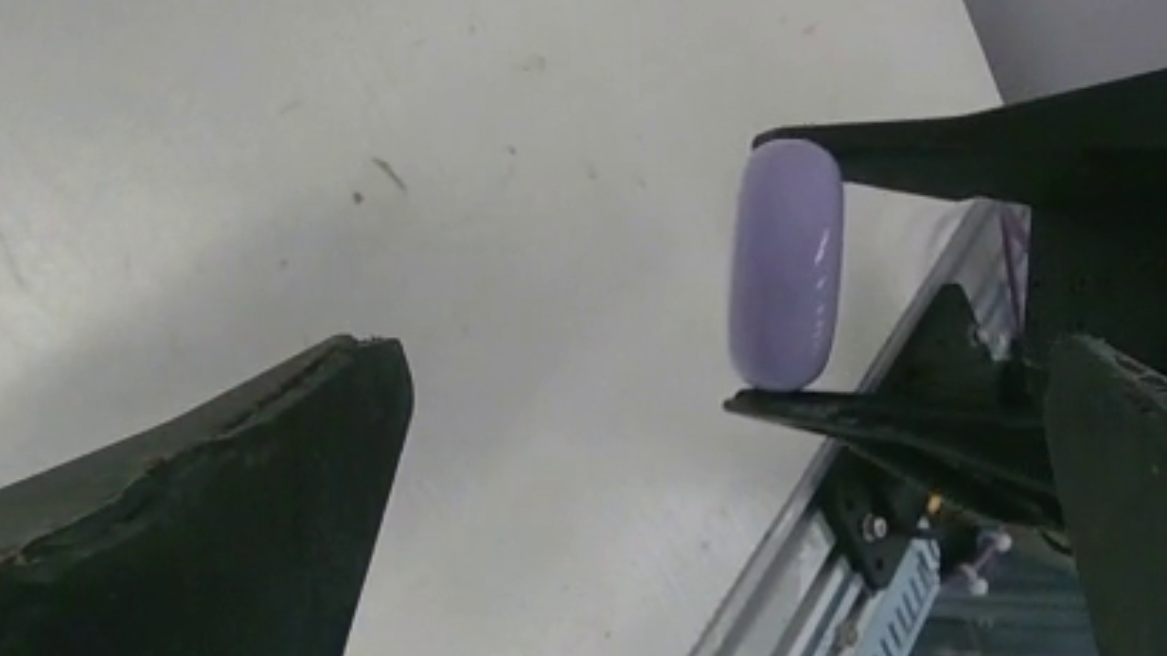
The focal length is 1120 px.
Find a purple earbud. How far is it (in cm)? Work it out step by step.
Pixel: (790, 200)
Edge pixels: (779, 390), (794, 141)
Size in the image = sqrt((794 - 779)**2 + (390 - 141)**2) = 249 px
Real size ~ 4.7 cm
Distance = focal length * real size / size in the image = 1120 * 4.7 / 249 = 21.1 cm
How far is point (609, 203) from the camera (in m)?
0.46
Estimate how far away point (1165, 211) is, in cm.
23.1
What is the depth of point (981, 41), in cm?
82.9
